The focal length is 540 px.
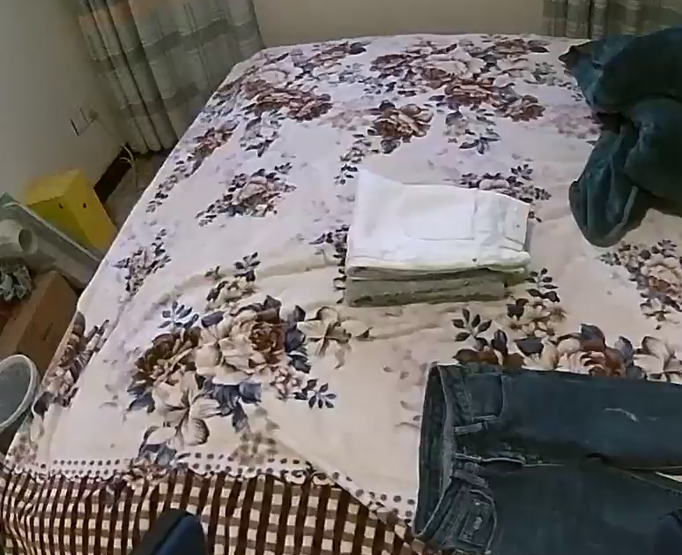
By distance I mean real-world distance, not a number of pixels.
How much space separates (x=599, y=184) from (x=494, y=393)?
1.703ft

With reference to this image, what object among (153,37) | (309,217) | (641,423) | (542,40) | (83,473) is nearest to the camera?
(641,423)

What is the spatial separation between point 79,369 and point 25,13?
1622 mm

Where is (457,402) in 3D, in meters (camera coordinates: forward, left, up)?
(0.797, -0.178, -0.191)

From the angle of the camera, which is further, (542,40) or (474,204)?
(542,40)

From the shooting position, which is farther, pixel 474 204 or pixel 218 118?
pixel 218 118

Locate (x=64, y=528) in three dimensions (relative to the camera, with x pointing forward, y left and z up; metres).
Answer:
(0.781, 0.501, -0.408)

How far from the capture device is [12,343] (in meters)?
1.52

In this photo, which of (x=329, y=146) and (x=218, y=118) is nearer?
(x=329, y=146)

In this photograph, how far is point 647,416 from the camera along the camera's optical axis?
721 mm

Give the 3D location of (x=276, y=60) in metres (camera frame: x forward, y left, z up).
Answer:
(1.808, 0.248, 0.770)

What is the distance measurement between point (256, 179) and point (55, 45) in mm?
1428

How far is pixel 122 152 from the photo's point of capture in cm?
246.9

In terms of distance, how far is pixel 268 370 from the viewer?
0.91m

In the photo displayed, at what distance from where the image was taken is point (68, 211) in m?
1.82

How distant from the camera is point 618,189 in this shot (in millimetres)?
975

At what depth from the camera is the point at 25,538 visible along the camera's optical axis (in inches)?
31.74

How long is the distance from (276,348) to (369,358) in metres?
0.17

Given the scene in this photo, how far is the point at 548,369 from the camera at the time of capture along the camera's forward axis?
0.82 meters

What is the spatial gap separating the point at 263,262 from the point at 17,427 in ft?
3.14

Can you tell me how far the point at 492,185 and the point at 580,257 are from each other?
10.38 inches

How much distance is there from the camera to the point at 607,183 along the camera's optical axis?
99.6 centimetres

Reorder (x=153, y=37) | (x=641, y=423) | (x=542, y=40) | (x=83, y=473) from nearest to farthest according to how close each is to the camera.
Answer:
(x=641, y=423) → (x=83, y=473) → (x=542, y=40) → (x=153, y=37)
